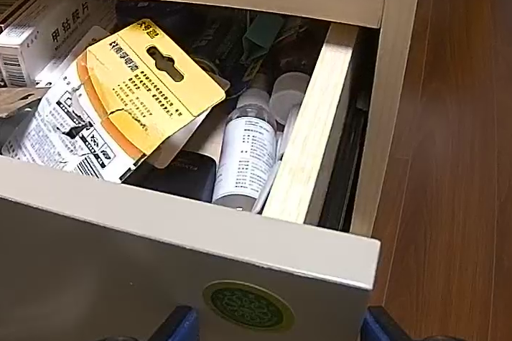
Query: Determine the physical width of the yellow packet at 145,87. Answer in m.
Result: Just about 0.055 m.
